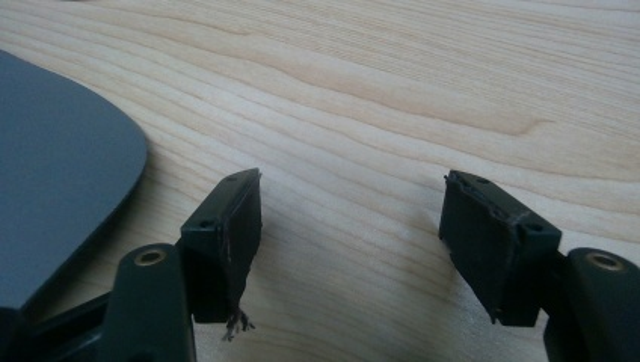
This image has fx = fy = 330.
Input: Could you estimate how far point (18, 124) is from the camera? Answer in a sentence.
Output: Looking through the camera, point (18, 124) is about 12.4 cm away.
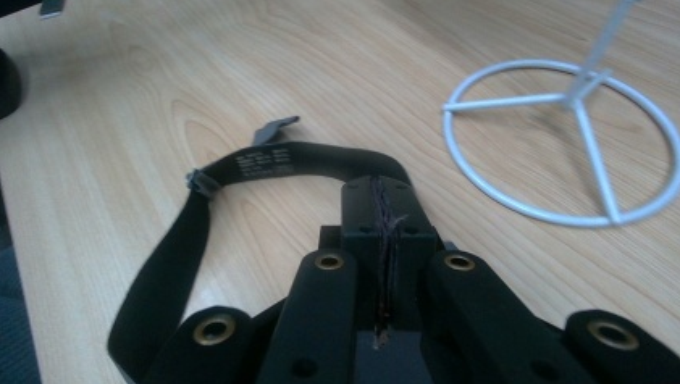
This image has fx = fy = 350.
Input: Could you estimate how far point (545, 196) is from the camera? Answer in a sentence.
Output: Looking through the camera, point (545, 196) is about 20.1 cm away.
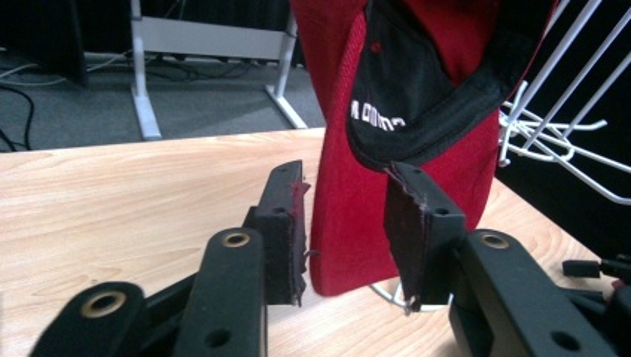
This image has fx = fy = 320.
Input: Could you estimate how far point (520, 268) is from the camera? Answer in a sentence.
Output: Looking through the camera, point (520, 268) is about 6.2 cm away.
